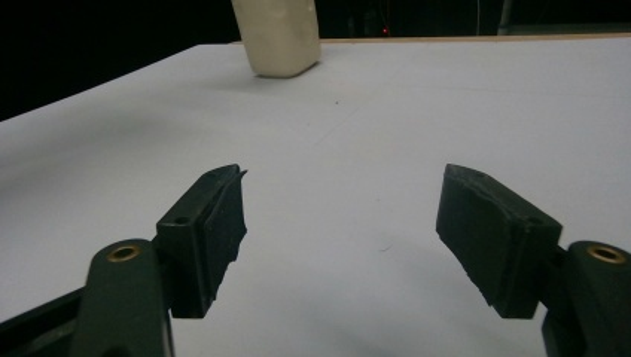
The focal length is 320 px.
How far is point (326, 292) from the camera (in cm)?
15.2
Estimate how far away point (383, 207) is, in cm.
19.1
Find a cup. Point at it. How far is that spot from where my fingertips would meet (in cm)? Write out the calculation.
Where the fingertips would meet: pixel (340, 197), depth: about 11.2 cm
Cup: pixel (276, 34), depth: about 37.7 cm
Ahead = object depth - fingertip depth = 37.7 - 11.2 = 26.5 cm
Right of the fingertips: about -5.4 cm
Down from the fingertips: about -17.4 cm
Straight-line distance = sqrt(ahead^2 + right^2 + down^2) = sqrt(26.5^2 + (-5.4)^2 + (-17.4)^2) = 32.2 cm
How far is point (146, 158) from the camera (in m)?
0.30
